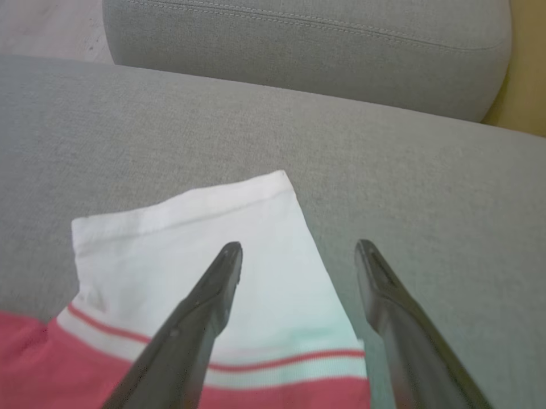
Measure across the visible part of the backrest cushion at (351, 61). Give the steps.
Physical span ≈ 54.1 cm
Edge pixels: (114, 61), (509, 61)
Span in pixels = 509 - 114 = 395 px
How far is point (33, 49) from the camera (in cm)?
77.4
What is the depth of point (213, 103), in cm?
22.5
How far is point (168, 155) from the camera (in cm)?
19.9
